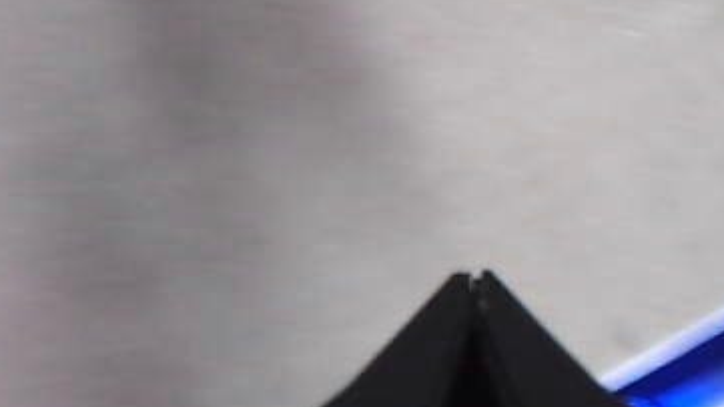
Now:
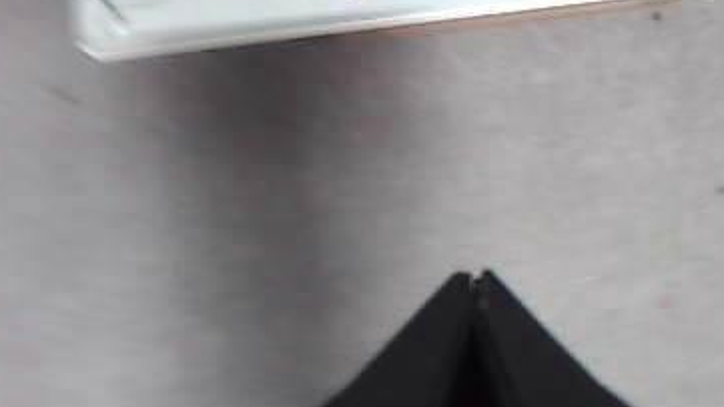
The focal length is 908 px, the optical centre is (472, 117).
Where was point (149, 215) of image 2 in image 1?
out of view
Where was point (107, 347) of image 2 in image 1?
out of view
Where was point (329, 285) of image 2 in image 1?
[117, 73]
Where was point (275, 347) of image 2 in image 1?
[78, 132]
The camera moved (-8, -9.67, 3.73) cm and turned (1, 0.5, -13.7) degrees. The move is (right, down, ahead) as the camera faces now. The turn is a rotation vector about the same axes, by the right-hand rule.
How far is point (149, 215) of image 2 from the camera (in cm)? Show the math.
In image 1: out of view, so can't triangulate
Depth by eye ≈ 29.4 cm
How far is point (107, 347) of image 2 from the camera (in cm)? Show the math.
In image 1: out of view, so can't triangulate
Depth by eye ≈ 28.2 cm
